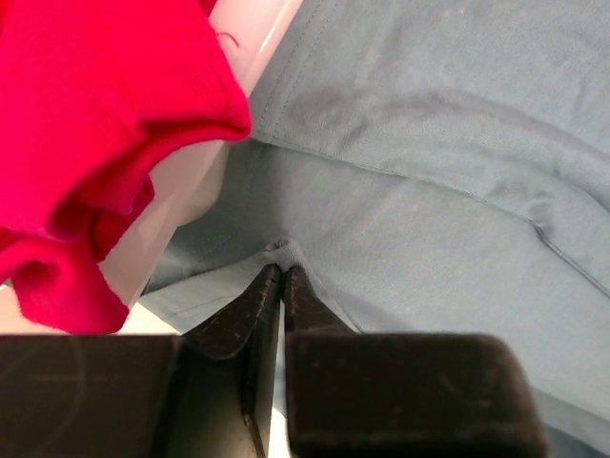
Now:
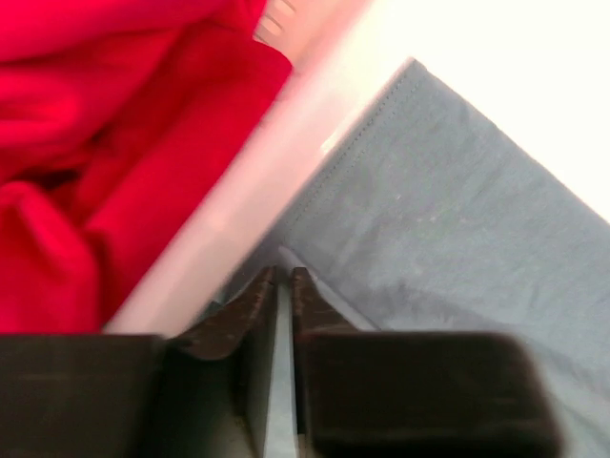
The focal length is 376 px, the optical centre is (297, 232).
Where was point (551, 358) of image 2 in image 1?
[599, 167]
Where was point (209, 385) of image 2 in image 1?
on the gripper
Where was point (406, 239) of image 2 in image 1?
[433, 41]
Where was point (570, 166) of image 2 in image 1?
out of view
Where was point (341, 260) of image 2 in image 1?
[362, 74]
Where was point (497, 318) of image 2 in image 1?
[538, 126]
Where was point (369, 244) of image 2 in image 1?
[391, 51]
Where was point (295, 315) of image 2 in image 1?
on the gripper
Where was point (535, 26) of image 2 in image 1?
out of view
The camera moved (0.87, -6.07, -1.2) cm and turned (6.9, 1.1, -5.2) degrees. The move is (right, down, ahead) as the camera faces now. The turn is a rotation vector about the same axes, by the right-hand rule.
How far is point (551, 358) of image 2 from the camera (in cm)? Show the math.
Match in image 1: (599, 167)
Lens distortion: small
Without the rotation = (599, 167) rotated by (-6.9, -1.1, 5.2) degrees = (587, 240)
Parallax in y = 240 − 358 = -118 px
Pixels from centre = 240 − 232 = 8 px
Depth = (focal length × move down − pixels from centre × move ahead) ÷ parallax = (376 × (-6.07) − 8 × (-1.2)) ÷ (-118) = (-2282.32 − (-9.6)) ÷ (-118) = -2272.72 ÷ (-118) = 19.3 cm
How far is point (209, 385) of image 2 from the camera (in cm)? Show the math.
Match in image 1: it moves with the camera, so can't triangulate
Depth by eye ≈ 5.0 cm
